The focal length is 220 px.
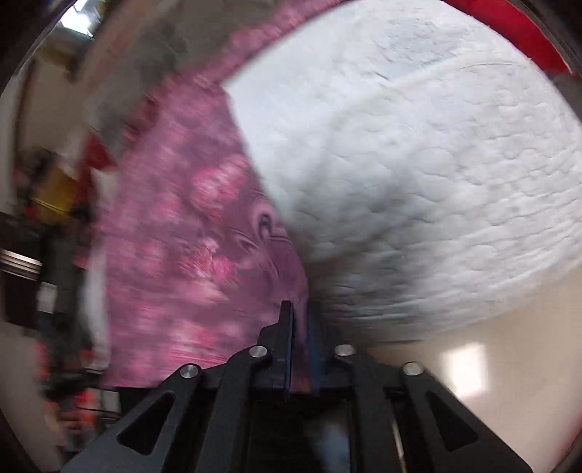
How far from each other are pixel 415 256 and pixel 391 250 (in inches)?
0.55

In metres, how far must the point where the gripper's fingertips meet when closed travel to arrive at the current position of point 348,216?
0.063

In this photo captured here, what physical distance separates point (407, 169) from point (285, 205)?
8.5 cm

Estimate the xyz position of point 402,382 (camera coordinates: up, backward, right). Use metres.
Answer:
(-0.044, -0.058, 0.035)

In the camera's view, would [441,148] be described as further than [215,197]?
No

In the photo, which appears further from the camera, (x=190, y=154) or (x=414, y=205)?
(x=190, y=154)

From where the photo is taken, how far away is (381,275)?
0.118 m

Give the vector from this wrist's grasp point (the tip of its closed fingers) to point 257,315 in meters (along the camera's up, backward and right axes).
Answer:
(-0.006, -0.004, -0.025)

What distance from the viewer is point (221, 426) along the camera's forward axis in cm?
4.2

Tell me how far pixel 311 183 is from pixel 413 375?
12.7 centimetres

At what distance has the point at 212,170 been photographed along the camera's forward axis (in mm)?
191

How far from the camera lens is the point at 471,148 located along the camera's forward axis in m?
0.092

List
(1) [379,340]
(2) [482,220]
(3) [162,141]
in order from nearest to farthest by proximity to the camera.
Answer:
(2) [482,220]
(1) [379,340]
(3) [162,141]

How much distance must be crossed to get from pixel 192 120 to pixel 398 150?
10.41 inches

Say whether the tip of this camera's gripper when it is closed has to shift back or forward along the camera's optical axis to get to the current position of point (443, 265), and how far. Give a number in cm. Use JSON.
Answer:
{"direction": "back", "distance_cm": 2.9}

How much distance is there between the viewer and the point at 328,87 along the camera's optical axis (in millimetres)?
147

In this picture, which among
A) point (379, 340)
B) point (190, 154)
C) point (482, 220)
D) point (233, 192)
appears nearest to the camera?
point (482, 220)

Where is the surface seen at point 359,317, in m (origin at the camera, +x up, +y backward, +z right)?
(-0.040, -0.121, 0.037)

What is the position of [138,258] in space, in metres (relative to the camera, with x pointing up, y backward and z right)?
(-0.013, -0.232, -0.199)

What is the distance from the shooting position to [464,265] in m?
0.093

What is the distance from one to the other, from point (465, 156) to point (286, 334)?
5.34 inches

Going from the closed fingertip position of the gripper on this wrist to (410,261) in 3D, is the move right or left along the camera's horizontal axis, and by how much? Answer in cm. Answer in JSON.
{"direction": "right", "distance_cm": 6.1}

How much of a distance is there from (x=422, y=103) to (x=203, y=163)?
0.199 m

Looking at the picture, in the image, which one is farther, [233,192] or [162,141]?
[162,141]

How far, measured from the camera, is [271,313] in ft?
0.428

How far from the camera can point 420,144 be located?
0.356 feet

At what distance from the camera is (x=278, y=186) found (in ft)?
0.524
